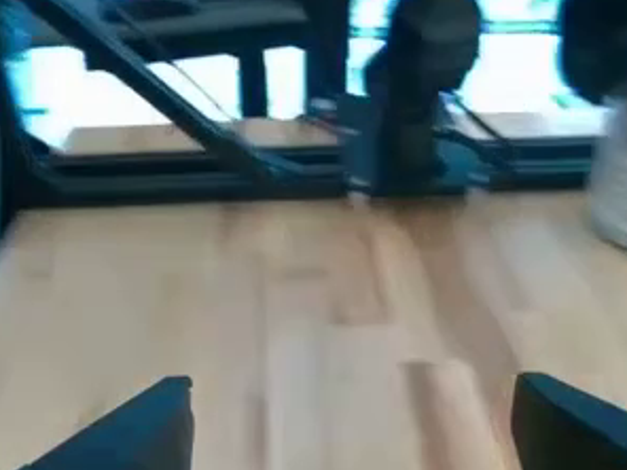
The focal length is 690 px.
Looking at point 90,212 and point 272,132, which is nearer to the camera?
point 90,212

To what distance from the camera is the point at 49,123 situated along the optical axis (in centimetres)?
65.6

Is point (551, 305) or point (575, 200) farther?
point (575, 200)

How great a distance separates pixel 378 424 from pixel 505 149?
0.344 metres

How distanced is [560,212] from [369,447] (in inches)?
12.44

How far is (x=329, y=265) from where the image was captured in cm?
54.6

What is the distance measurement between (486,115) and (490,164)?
0.414ft

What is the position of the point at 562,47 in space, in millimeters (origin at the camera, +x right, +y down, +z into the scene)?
(143, -107, 405)

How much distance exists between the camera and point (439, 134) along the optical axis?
631 millimetres

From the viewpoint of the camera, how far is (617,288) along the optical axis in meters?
0.514

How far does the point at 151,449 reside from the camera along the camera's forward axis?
8.0 cm

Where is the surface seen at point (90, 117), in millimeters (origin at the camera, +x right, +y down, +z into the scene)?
(-241, -126, 744)

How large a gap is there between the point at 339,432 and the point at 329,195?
0.277 m

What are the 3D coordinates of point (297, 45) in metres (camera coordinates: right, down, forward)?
(-0.022, -0.256, 0.949)

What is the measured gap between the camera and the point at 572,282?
522 millimetres

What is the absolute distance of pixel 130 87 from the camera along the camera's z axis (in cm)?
58.0

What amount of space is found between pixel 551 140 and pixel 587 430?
64.2cm

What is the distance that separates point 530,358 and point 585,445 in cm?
39.1

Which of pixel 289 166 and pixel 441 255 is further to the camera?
pixel 289 166

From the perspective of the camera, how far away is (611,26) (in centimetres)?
37.7

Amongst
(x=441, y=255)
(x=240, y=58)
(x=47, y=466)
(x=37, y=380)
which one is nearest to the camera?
(x=47, y=466)

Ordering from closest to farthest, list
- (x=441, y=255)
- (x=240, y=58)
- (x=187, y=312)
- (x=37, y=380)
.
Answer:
(x=37, y=380)
(x=187, y=312)
(x=441, y=255)
(x=240, y=58)

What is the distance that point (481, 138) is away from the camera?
0.661 metres
